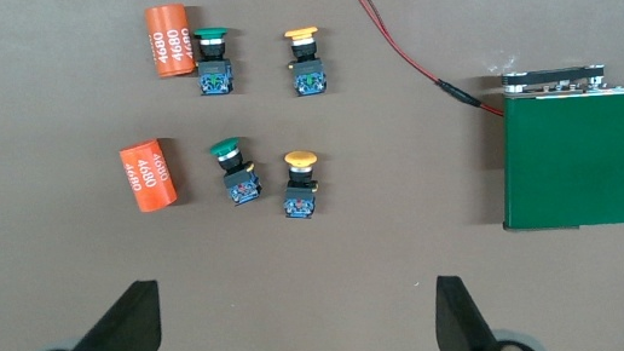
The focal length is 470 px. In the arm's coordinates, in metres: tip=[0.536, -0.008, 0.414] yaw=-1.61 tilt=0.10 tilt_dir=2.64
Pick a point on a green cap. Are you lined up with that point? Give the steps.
Green cap: pixel (227, 145)
Going straight down, the gripper lands at: (337, 100)
Offset right in the picture ~ -0.134 m
Offset up in the picture ~ -0.049 m
Picture right, in the arm's axes = (cos(yaw), sin(yaw)) = (cos(-1.61), sin(-1.61)) = (-0.039, -0.999)
Picture up, in the arm's axes = (-sin(yaw), cos(yaw)) = (0.999, -0.039)
Move = offset right * picture right + offset up * picture up = -0.134 * (-0.039, -0.999) + (-0.049) * (0.999, -0.039) = (-0.044, 0.136) m
New position = tip + move = (0.536, -0.008) + (-0.044, 0.136) = (0.492, 0.128) m
Length of the move = sqrt((-0.044)**2 + 0.136**2) = 0.143 m
Lined up (within 0.02 m)? 0.143 >= 0.02, so no
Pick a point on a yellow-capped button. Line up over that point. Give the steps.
Yellow-capped button: pixel (300, 160)
Going straight down, the gripper lands at: (337, 100)
Offset right in the picture ~ -0.045 m
Offset up in the picture ~ -0.068 m
Picture right, in the arm's axes = (cos(yaw), sin(yaw)) = (cos(-1.61), sin(-1.61)) = (-0.039, -0.999)
Picture up, in the arm's axes = (-sin(yaw), cos(yaw)) = (0.999, -0.039)
Move = offset right * picture right + offset up * picture up = -0.045 * (-0.039, -0.999) + (-0.068) * (0.999, -0.039) = (-0.066, 0.048) m
New position = tip + move = (0.536, -0.008) + (-0.066, 0.048) = (0.470, 0.040) m
Length of the move = sqrt((-0.066)**2 + 0.048**2) = 0.082 m
Lined up before moving (within 0.02 m)? 0.082 >= 0.02, so no
